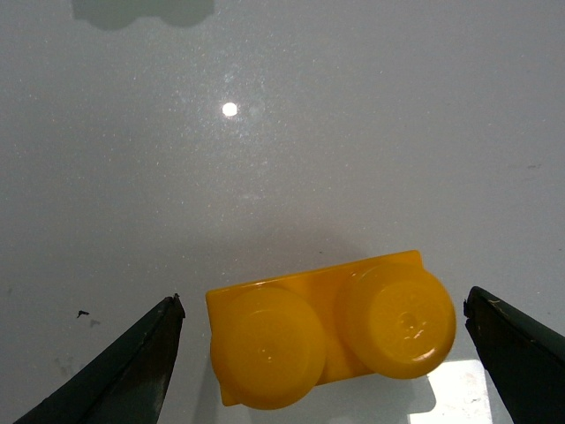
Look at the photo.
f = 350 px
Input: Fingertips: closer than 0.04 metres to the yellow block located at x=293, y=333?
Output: Yes
